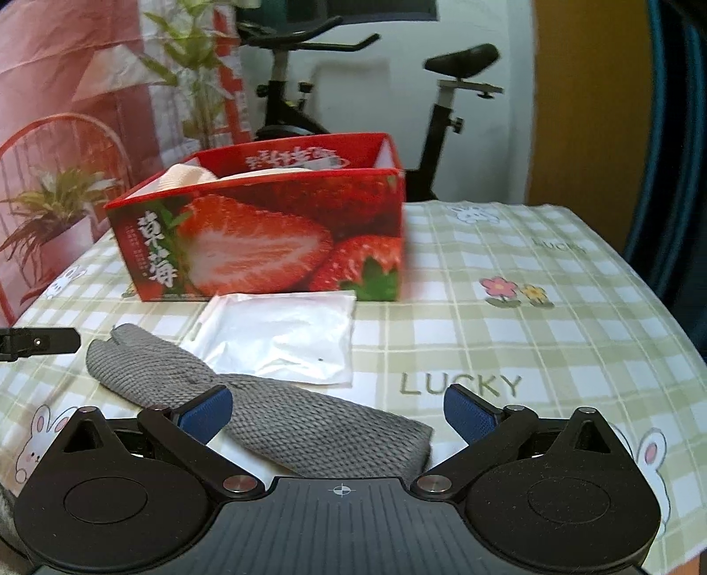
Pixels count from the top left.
If you measured straight from the packet at x=283, y=345 to the spot at x=493, y=346 with a ruler, what would you get? A rough figure will do.
0.18 meters
Is the spot at x=565, y=180 or the packet at x=283, y=345 the nearer one?
the packet at x=283, y=345
Could you work out the distance between the spot at x=521, y=353 and the spot at x=282, y=265? A rough figure will do.
0.23 meters
the depth at the spot at x=564, y=236? A rough figure will do.
0.41 meters
